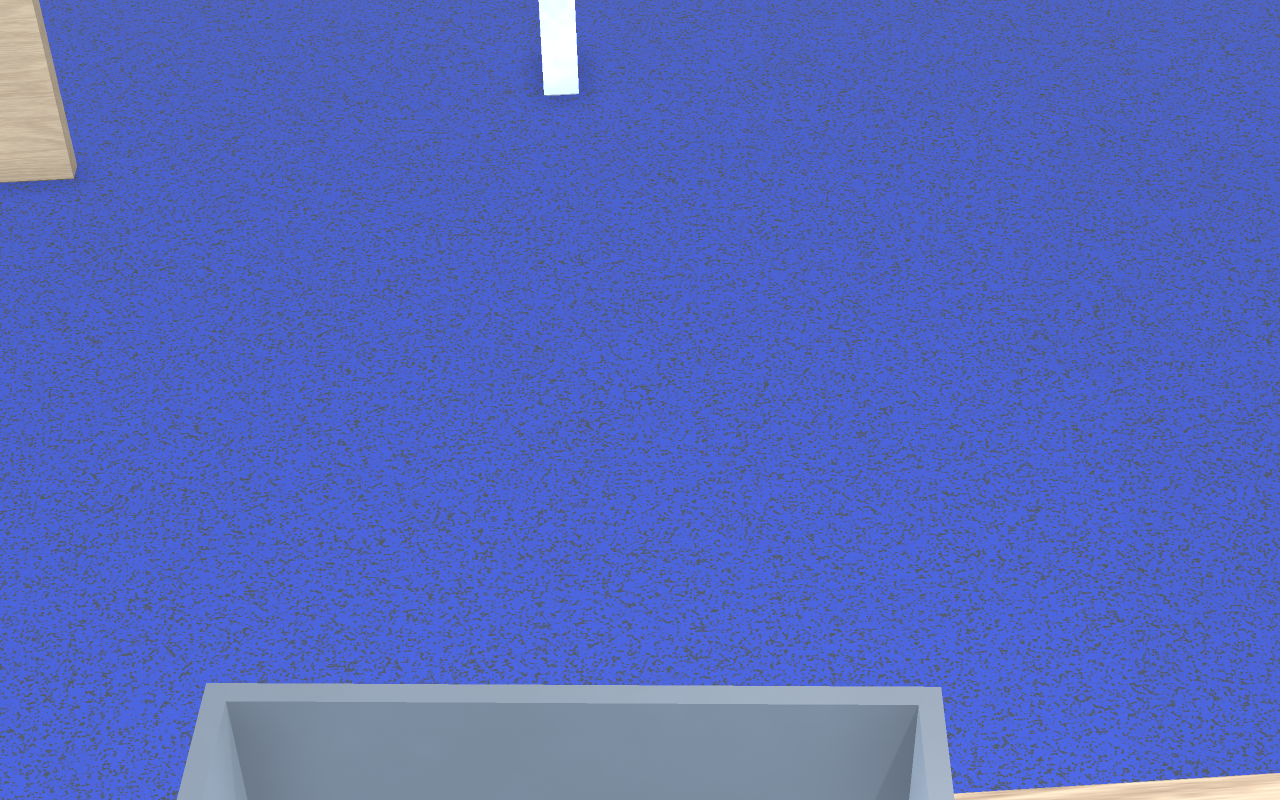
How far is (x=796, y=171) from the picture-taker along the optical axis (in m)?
2.765

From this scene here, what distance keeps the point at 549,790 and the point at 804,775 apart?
0.352ft

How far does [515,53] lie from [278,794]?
226.1 centimetres

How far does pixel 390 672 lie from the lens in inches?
81.62

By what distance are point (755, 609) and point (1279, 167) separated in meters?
1.101

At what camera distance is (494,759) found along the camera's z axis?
0.848 m

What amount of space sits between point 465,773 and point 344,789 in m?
0.053

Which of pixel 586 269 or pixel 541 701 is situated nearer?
pixel 541 701

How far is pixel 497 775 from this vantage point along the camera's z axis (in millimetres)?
855

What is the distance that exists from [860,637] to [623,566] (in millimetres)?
267

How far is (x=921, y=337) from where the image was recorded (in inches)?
97.63

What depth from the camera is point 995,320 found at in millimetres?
2503

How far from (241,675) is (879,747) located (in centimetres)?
134.2

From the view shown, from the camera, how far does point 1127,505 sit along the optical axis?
7.358ft

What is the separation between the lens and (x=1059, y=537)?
220.6 cm

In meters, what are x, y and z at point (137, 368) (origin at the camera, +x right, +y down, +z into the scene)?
(-0.606, -0.038, 2.463)

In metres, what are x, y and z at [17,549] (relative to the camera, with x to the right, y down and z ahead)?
(-0.678, 0.163, 2.223)

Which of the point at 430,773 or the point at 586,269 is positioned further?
the point at 586,269

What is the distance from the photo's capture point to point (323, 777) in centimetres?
85.8

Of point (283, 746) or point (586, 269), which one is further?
point (586, 269)

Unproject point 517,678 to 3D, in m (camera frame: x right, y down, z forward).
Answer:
(-0.124, 0.281, 2.063)
